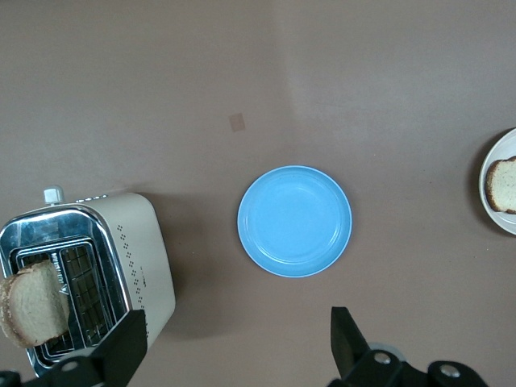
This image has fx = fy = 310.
For the toaster to come early in a sideways sweep across the picture, which side should the sweep start on, left or right?
=> Left
Rotating the image by a full turn, which half holds the toaster, right or left?
=> Left
